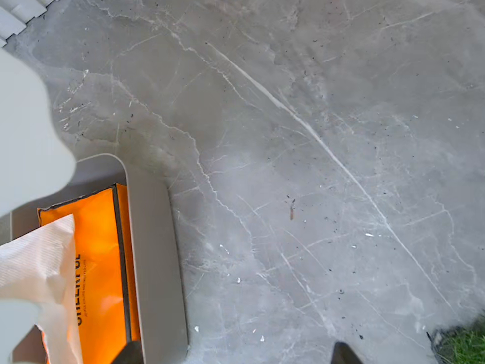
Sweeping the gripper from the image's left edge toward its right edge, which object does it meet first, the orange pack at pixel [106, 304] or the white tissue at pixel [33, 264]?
The white tissue
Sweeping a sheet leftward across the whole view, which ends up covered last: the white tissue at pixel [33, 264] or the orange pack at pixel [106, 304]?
The white tissue
